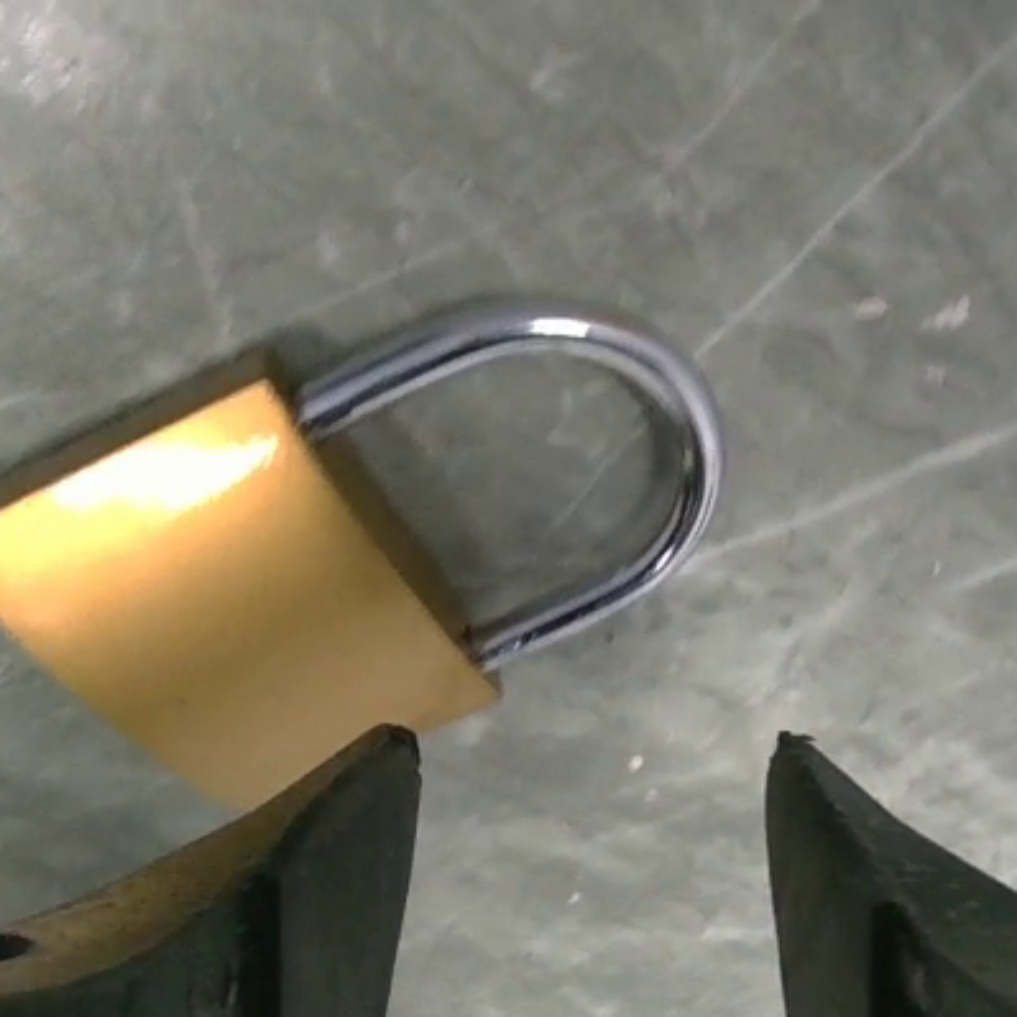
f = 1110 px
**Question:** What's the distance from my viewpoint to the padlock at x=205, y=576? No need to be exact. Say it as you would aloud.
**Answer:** Fifteen centimetres

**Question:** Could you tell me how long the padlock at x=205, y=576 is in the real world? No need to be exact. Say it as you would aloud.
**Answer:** Ten centimetres

